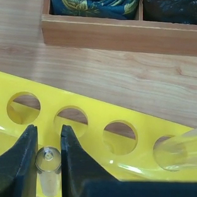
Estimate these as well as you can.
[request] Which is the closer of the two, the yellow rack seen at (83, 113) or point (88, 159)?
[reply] point (88, 159)
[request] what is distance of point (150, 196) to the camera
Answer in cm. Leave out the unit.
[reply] 3.4
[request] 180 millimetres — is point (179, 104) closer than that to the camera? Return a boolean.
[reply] false
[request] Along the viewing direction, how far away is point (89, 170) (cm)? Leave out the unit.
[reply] 8.5
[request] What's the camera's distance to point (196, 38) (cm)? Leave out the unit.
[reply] 26.2
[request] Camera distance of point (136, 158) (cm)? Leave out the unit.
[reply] 16.7
